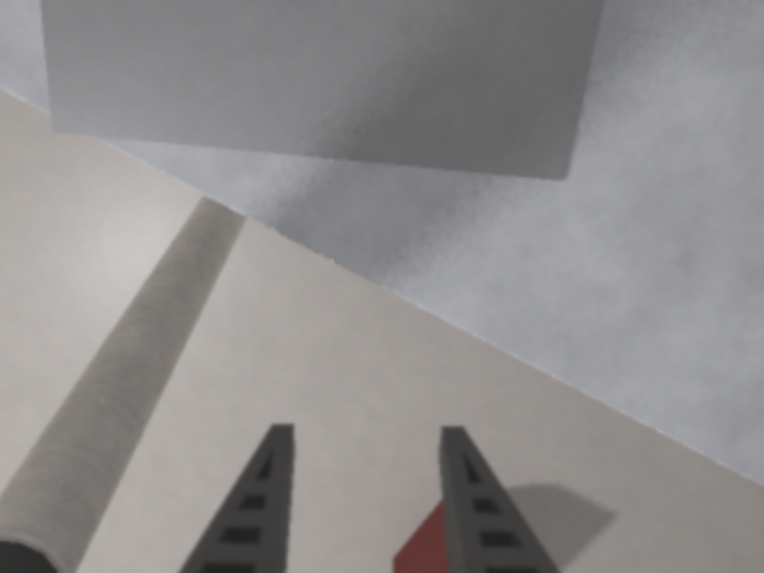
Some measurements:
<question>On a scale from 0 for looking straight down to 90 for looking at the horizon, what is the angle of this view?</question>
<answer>~28 degrees</answer>
